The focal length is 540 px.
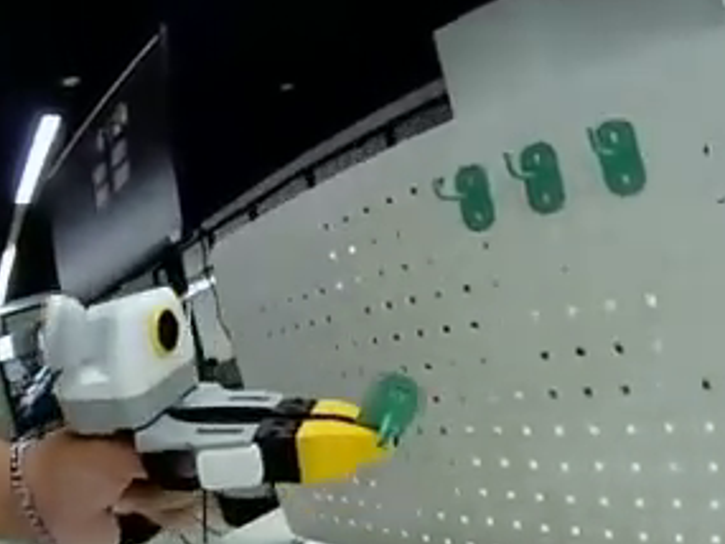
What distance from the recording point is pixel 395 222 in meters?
0.41

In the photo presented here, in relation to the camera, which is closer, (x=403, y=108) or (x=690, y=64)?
(x=690, y=64)

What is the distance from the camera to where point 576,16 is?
8.668ft

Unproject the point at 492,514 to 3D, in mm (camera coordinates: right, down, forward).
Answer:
(98, 186, 375)

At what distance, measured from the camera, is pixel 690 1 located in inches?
85.56

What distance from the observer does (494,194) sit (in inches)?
13.52

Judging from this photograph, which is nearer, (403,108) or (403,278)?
(403,278)

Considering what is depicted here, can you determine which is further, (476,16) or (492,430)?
(476,16)

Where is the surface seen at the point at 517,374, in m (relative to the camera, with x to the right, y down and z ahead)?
(0.104, 0.068, 0.346)

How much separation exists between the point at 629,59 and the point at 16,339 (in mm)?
6536

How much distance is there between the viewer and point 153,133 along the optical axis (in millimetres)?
788

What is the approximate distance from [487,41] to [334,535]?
2.96 meters

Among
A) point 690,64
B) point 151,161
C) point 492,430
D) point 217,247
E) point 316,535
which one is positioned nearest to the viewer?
point 690,64

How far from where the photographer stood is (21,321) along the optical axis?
5.31 meters

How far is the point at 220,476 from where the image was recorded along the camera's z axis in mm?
241

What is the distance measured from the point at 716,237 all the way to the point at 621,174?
65mm

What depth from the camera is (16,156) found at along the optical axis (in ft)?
10.69

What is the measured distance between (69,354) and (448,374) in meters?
0.26

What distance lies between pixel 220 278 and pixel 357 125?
3.87 meters

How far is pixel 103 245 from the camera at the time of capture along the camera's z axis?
93.6 cm

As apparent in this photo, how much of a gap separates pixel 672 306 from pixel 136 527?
1.129 ft

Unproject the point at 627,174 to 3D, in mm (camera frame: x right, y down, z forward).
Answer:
(146, -61, 277)

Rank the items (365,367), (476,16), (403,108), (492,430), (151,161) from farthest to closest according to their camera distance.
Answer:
(403,108) → (476,16) → (151,161) → (365,367) → (492,430)
